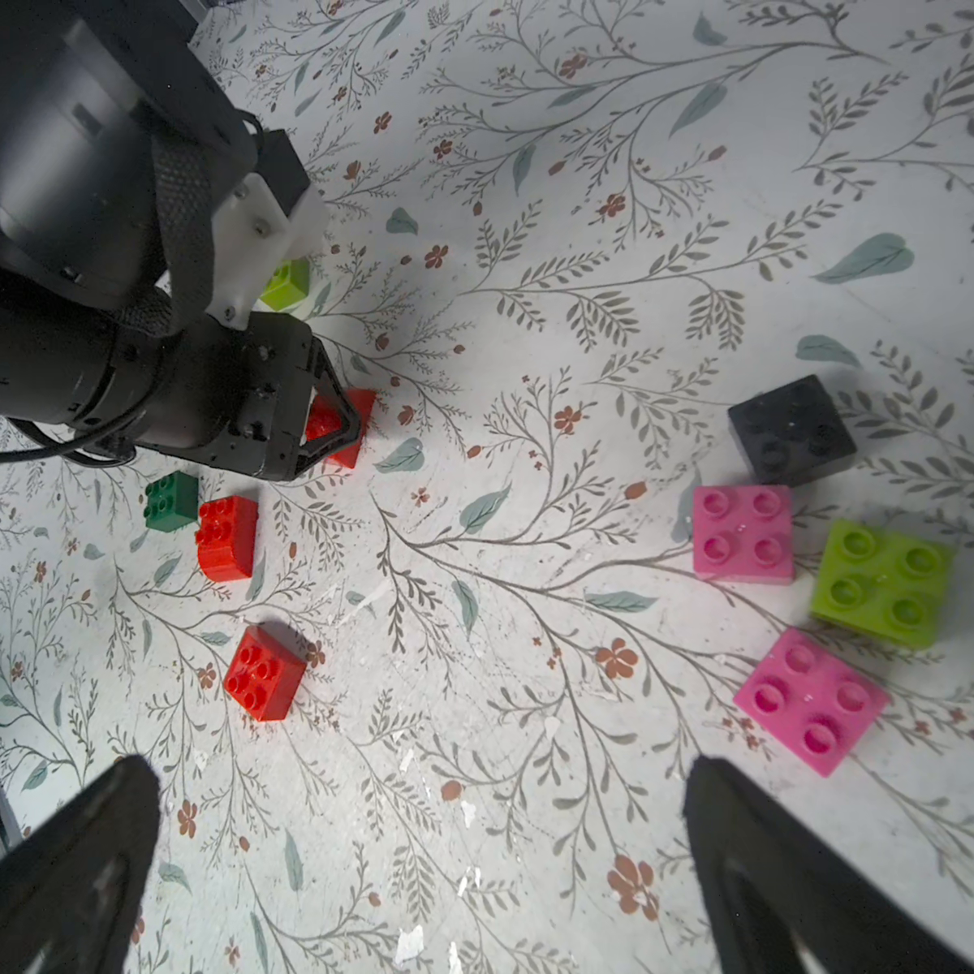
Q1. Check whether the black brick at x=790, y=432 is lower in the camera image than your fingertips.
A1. nope

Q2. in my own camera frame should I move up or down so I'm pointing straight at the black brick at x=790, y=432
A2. up

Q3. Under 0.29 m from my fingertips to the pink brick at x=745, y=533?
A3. yep

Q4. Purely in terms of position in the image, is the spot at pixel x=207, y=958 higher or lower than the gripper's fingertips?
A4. lower

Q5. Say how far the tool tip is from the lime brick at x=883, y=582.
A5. around 0.170 m

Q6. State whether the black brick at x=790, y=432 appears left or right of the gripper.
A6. right

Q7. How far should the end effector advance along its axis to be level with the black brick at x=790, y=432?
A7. around 0.127 m

